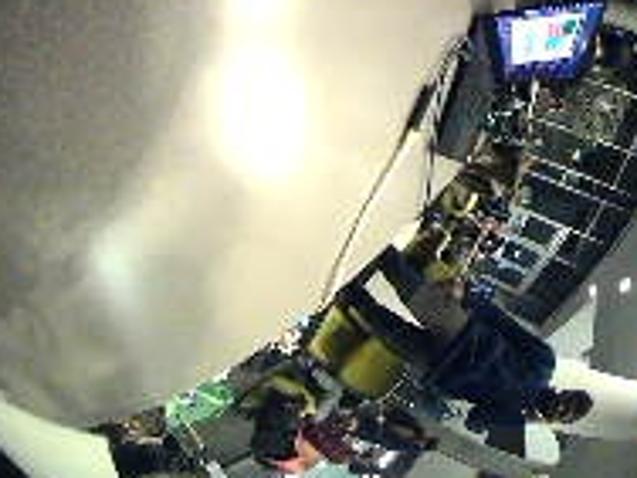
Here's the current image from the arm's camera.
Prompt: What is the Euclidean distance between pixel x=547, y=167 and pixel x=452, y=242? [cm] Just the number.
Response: 383.9

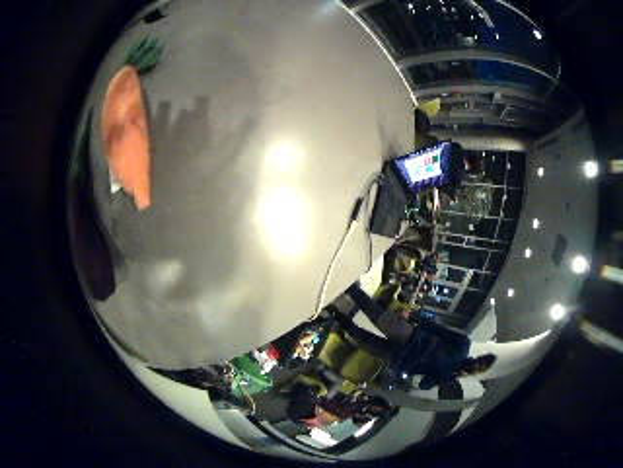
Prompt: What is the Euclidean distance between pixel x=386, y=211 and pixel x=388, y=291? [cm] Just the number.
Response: 258.2

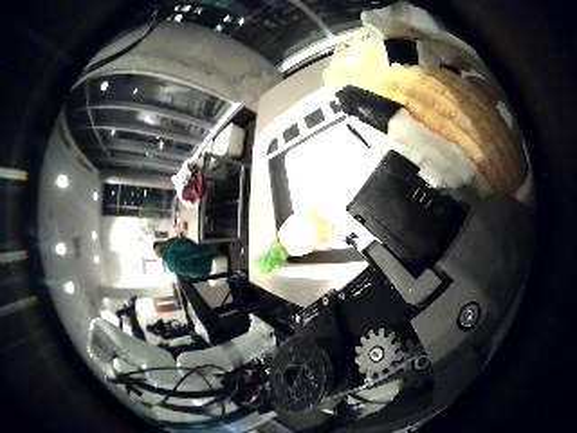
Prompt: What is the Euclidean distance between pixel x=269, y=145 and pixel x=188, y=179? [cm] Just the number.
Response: 134.8

